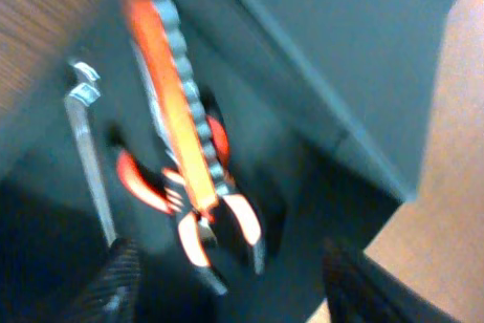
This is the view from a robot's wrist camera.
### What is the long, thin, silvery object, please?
A metal rod-like tool

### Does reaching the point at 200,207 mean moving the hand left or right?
left

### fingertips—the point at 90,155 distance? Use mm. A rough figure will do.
127 mm

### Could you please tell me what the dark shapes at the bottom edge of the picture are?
The gripper's fingers

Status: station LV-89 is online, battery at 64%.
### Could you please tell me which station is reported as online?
The station reported as online is LV-89.

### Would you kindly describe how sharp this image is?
The image is quite blurry, so fine details are hard to make out.

